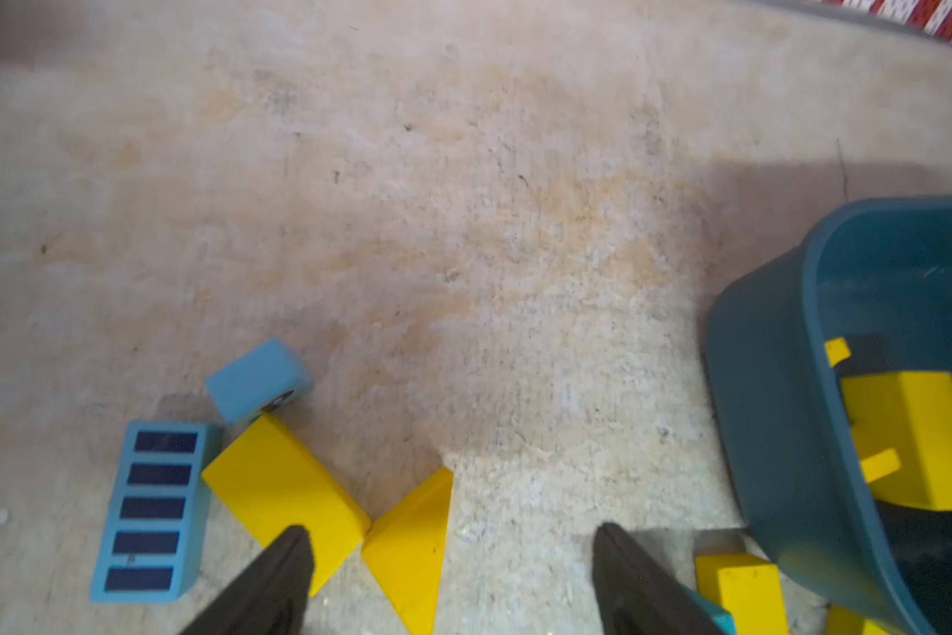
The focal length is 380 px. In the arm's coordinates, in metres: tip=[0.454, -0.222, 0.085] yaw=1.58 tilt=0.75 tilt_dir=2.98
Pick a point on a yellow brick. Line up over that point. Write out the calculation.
Yellow brick: at (279, 492)
Spot straight below the gripper: (430, 511)
Offset right in the picture: about -0.058 m
Offset up in the picture: about 0.007 m
Picture right, in the arm's axes = (cos(yaw), sin(yaw)) = (cos(1.58), sin(1.58)) = (-0.009, 1.000)
Picture up, in the arm's axes = (-sin(yaw), cos(yaw)) = (-1.000, -0.009)
Move = offset right * picture right + offset up * picture up = -0.058 * (-0.009, 1.000) + 0.007 * (-1.000, -0.009) = (-0.006, -0.058) m
New position = tip + move = (0.454, -0.222) + (-0.006, -0.058) = (0.448, -0.280) m
Distance to move = sqrt((-0.006)^2 + (-0.058)^2) = 0.058 m
Lined up before moving (within 0.02 m)? 0.058 >= 0.02, so no
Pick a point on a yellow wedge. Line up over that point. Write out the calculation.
Yellow wedge: at (409, 556)
Spot straight below the gripper: (430, 511)
Offset right in the picture: about -0.008 m
Offset up in the picture: about -0.014 m
Picture right, in the arm's axes = (cos(yaw), sin(yaw)) = (cos(1.58), sin(1.58)) = (-0.009, 1.000)
Picture up, in the arm's axes = (-sin(yaw), cos(yaw)) = (-1.000, -0.009)
Move = offset right * picture right + offset up * picture up = -0.008 * (-0.009, 1.000) + (-0.014) * (-1.000, -0.009) = (0.014, -0.008) m
New position = tip + move = (0.454, -0.222) + (0.014, -0.008) = (0.468, -0.230) m
Distance to move = sqrt(0.014^2 + (-0.008)^2) = 0.016 m
Lined up before moving (within 0.02 m)? 0.016 < 0.02, so yes
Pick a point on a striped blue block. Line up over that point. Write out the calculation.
Striped blue block: at (153, 509)
Spot straight below the gripper: (430, 511)
Offset right in the picture: about -0.101 m
Offset up in the picture: about 0.001 m
Picture right, in the arm's axes = (cos(yaw), sin(yaw)) = (cos(1.58), sin(1.58)) = (-0.009, 1.000)
Picture up, in the arm's axes = (-sin(yaw), cos(yaw)) = (-1.000, -0.009)
Move = offset right * picture right + offset up * picture up = -0.101 * (-0.009, 1.000) + 0.001 * (-1.000, -0.009) = (0.000, -0.101) m
New position = tip + move = (0.454, -0.222) + (0.000, -0.101) = (0.454, -0.323) m
Distance to move = sqrt(0.000^2 + (-0.101)^2) = 0.101 m
Lined up before moving (within 0.02 m)? 0.101 >= 0.02, so no
